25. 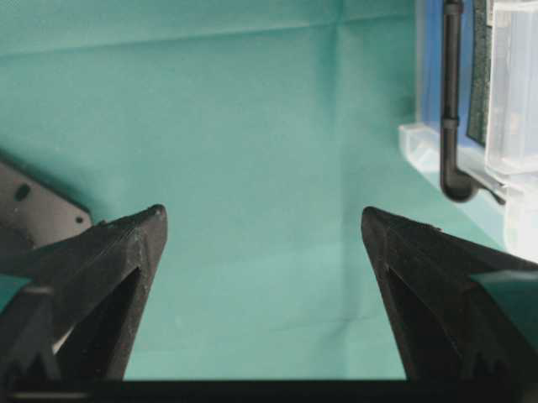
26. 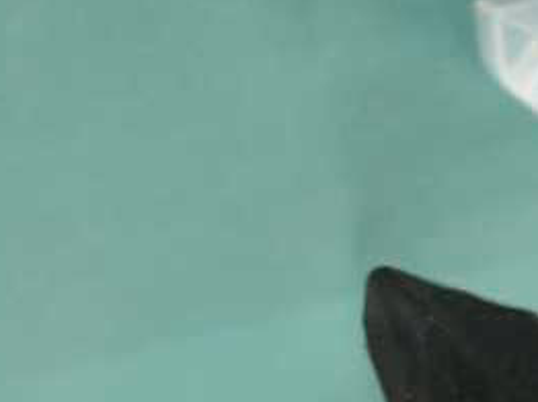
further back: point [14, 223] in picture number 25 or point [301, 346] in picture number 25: point [301, 346] in picture number 25
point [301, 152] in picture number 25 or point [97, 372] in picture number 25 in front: point [97, 372] in picture number 25
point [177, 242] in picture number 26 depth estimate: 16.3 in
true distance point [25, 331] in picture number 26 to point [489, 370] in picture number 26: 12.0 in
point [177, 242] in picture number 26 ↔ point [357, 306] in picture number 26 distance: 2.6 in
